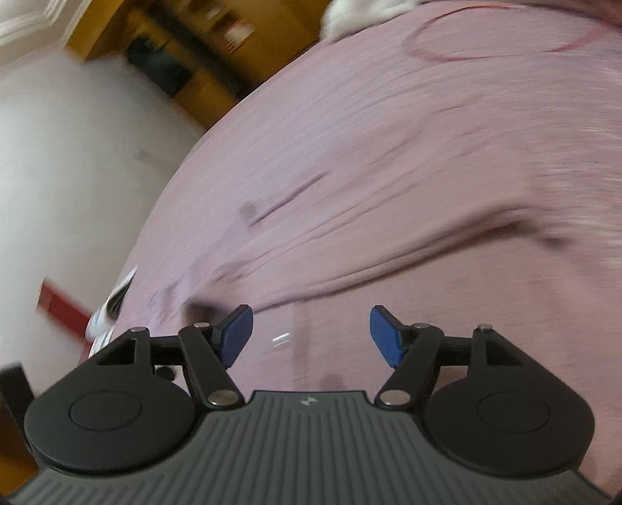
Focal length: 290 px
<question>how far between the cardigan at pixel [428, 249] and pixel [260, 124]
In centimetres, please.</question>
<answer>around 65.1 centimetres</answer>
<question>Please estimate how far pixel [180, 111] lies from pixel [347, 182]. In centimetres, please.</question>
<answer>around 363.4 centimetres</answer>
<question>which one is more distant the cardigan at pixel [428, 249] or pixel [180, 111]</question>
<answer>pixel [180, 111]</answer>
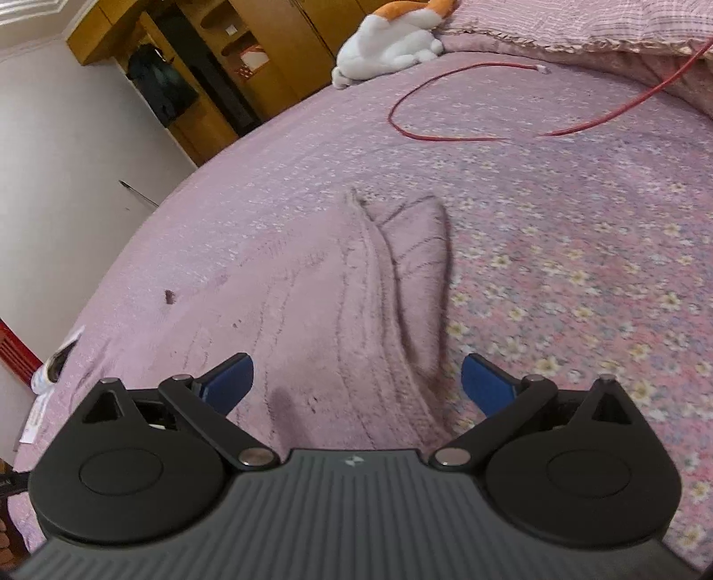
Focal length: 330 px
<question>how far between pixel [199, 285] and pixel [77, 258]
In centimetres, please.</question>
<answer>around 219.0 centimetres</answer>
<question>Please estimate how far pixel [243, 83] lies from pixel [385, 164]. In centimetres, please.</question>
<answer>around 303.0 centimetres</answer>
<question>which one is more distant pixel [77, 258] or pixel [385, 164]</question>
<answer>pixel [77, 258]</answer>
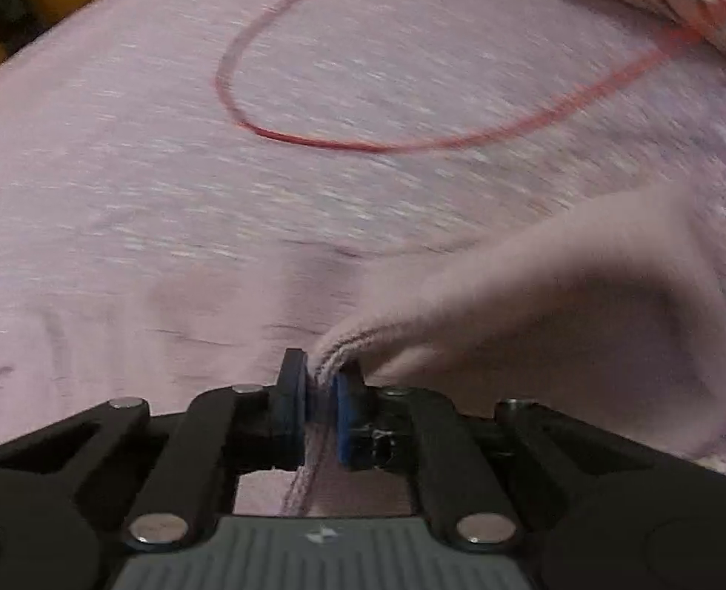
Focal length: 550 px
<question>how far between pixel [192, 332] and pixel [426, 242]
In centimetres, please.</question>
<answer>around 12.9 centimetres</answer>
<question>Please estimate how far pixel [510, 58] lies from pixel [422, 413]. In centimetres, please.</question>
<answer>around 31.1 centimetres</answer>
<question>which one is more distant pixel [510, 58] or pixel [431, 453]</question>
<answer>pixel [510, 58]</answer>
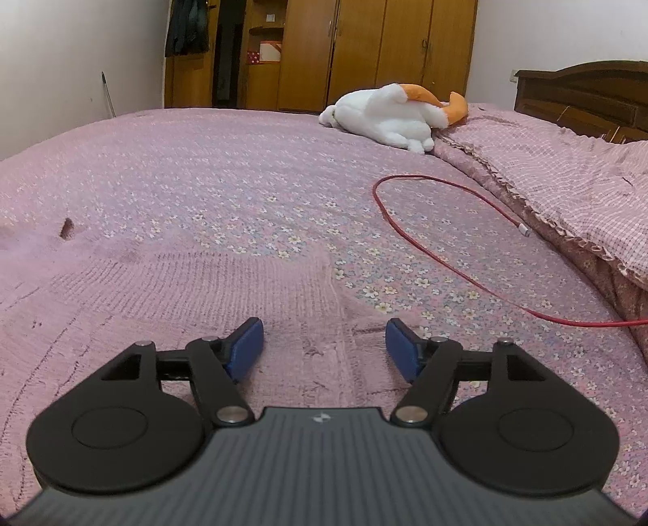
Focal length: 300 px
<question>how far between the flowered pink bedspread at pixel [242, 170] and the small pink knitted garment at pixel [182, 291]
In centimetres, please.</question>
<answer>around 31.6 centimetres</answer>
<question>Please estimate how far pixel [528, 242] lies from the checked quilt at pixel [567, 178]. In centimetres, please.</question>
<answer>around 22.8 centimetres</answer>
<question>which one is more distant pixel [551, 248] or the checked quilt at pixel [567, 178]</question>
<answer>the checked quilt at pixel [567, 178]</answer>
